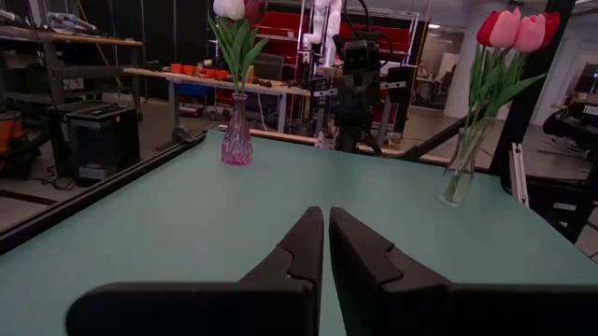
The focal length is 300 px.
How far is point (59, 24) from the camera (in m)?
3.598
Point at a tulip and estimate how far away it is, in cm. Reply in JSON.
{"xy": [533, 26], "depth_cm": 41.0}
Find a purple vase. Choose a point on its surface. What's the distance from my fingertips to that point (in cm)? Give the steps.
Where the fingertips would meet: pixel (329, 223), depth: about 11.0 cm
Purple vase: pixel (237, 148), depth: about 64.5 cm
Ahead = object depth - fingertip depth = 64.5 - 11.0 = 53.5 cm
Right of the fingertips: about -14.5 cm
Down from the fingertips: about -6.6 cm
Straight-line distance = sqrt(ahead^2 + right^2 + down^2) = sqrt(53.5^2 + (-14.5)^2 + (-6.6)^2) = 55.8 cm
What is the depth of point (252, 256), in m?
0.370
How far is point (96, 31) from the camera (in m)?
3.779
